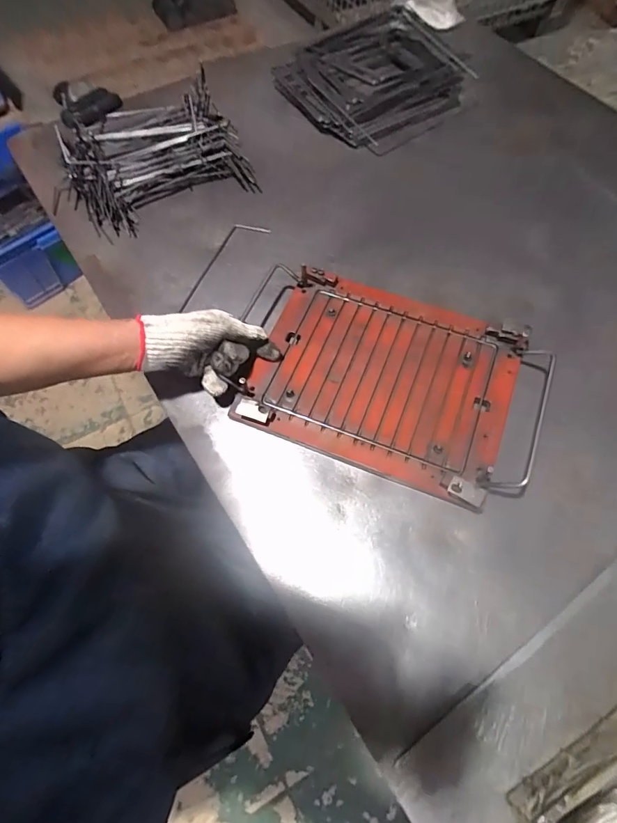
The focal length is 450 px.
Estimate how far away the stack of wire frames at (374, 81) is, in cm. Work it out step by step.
Opposite edges: (311, 124), (441, 38)
Actual span: about 28.9 cm
Span in the image = sqrt((441 - 311)^2 + (124 - 38)^2) = 156 px
Distance from the camera = focal length * actual span / span in the image = 450 * 28.9 / 156 = 83.4 cm
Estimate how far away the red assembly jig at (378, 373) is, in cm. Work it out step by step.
Opposite edges: (238, 399), (500, 489)
Actual span: about 33.6 cm
Span in the image = sqrt((500 - 238)^2 + (489 - 399)^2) = 277 px
Distance from the camera = focal length * actual span / span in the image = 450 * 33.6 / 277 = 54.6 cm
